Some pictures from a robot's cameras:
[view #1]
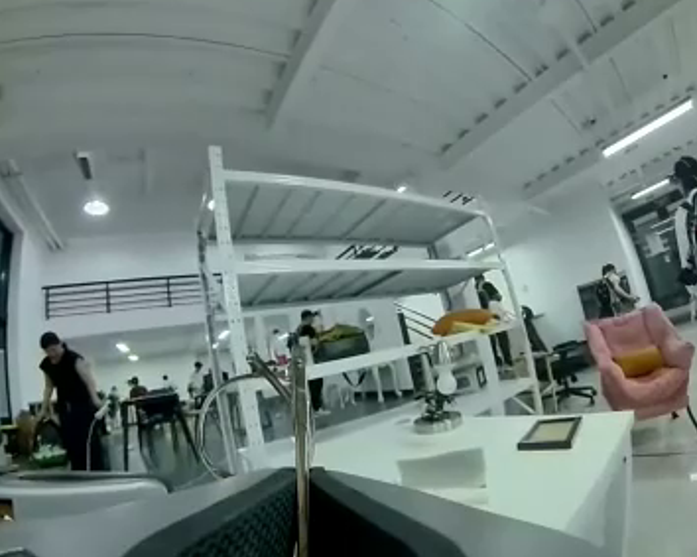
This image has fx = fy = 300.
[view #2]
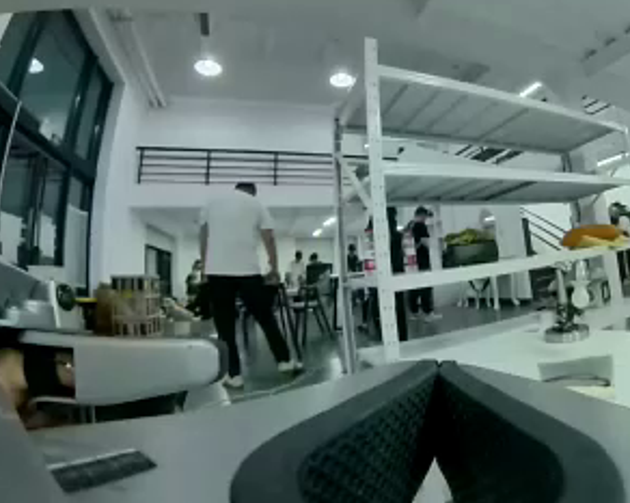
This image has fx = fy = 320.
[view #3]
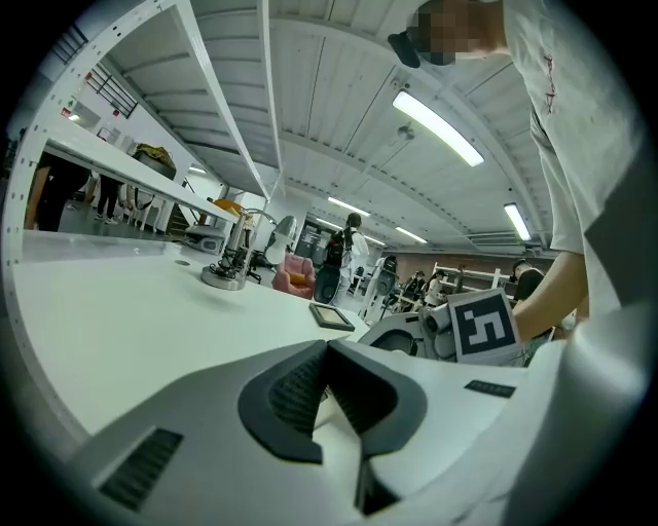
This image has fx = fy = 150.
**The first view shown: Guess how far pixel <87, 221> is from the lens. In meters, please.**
4.91

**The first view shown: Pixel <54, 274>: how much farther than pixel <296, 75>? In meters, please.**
3.17

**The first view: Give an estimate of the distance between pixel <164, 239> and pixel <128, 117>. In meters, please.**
5.35

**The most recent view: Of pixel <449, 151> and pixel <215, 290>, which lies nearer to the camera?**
pixel <215, 290>

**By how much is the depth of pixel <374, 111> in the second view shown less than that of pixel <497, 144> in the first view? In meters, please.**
2.02

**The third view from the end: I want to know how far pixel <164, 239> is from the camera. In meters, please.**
6.16

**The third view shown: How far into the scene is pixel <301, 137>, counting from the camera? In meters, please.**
2.30

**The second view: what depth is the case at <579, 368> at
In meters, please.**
0.50

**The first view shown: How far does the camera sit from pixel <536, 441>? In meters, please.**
0.50

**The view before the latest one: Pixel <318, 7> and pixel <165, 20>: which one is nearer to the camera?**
pixel <318, 7>

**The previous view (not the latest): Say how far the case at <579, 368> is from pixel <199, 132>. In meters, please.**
7.55

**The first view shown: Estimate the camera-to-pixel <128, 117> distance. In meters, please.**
1.61

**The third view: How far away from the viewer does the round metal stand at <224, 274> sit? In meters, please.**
0.43

